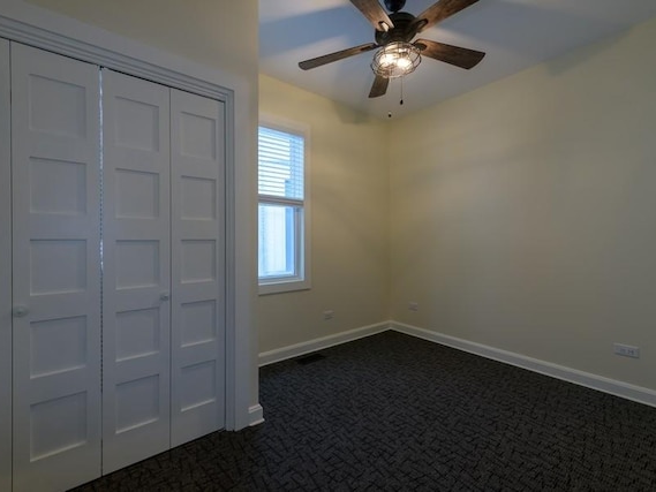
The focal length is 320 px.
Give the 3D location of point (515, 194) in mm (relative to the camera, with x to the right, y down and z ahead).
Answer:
(1792, -497, 3117)

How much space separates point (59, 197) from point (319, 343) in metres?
2.73

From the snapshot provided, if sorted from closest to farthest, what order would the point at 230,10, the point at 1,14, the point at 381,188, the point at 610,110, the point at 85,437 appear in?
the point at 1,14 < the point at 85,437 < the point at 230,10 < the point at 610,110 < the point at 381,188

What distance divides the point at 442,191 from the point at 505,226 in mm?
796

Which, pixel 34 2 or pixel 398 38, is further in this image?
pixel 398 38

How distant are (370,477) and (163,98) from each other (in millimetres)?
2319

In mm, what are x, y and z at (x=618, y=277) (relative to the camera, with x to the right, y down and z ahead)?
(2266, 243, 2579)

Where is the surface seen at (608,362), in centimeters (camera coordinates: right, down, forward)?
(223, 93, 262)

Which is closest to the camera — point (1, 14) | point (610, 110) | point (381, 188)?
point (1, 14)

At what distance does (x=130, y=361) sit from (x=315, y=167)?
2.54m

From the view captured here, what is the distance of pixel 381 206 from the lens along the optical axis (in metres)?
4.16

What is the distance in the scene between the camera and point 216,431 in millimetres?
1969

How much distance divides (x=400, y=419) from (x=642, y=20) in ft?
11.0

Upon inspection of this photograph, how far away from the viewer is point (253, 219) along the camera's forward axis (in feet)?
6.81

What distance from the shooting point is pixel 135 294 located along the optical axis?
168 centimetres

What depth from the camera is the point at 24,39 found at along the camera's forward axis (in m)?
1.35

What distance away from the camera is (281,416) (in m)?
2.18

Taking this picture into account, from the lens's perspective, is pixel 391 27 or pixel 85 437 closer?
pixel 85 437

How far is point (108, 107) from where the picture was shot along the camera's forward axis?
5.17 feet

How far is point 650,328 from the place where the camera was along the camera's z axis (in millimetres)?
2445

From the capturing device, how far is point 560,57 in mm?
2818

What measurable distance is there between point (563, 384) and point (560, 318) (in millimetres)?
542

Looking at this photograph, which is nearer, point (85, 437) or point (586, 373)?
point (85, 437)
